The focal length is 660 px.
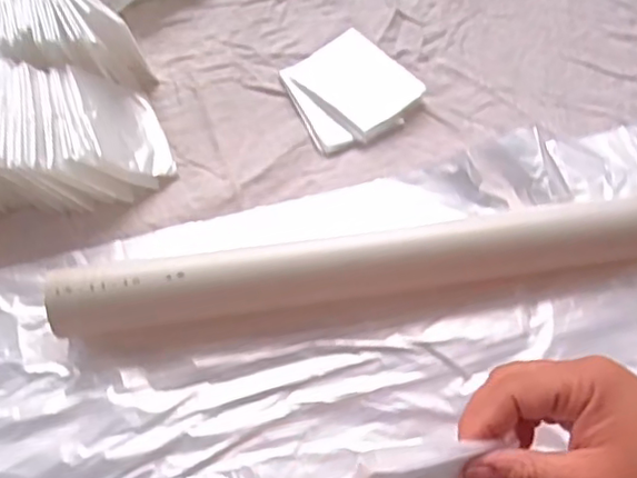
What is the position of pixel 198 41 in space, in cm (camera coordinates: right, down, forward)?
(-9.6, -15.8, 53.5)

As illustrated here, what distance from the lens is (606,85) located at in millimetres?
496

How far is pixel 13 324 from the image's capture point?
0.397m

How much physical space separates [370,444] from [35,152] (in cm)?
26.3

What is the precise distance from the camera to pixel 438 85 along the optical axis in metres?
0.499

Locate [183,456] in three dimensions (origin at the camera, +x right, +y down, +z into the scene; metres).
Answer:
(-0.071, 0.115, 0.354)

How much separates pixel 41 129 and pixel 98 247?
0.080 meters

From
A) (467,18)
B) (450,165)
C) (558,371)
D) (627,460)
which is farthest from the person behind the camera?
(467,18)

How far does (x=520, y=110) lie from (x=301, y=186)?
0.171 metres

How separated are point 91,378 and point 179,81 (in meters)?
0.240

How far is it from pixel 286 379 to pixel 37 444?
135mm

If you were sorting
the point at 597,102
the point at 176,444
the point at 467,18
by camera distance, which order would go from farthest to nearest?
the point at 467,18
the point at 597,102
the point at 176,444

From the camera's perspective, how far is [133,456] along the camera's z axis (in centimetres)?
35.4

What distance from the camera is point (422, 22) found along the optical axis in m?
0.536

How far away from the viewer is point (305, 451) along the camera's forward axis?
0.355 metres

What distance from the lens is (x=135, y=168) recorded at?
1.458 ft

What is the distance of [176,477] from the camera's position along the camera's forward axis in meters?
0.349

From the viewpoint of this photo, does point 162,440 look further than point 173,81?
No

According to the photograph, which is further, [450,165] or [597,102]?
[597,102]

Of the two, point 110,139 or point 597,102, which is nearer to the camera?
point 110,139

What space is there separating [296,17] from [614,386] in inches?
15.69

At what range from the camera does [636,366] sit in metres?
0.368

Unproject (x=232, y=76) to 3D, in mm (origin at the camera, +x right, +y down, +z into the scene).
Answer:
(-66, -125, 513)
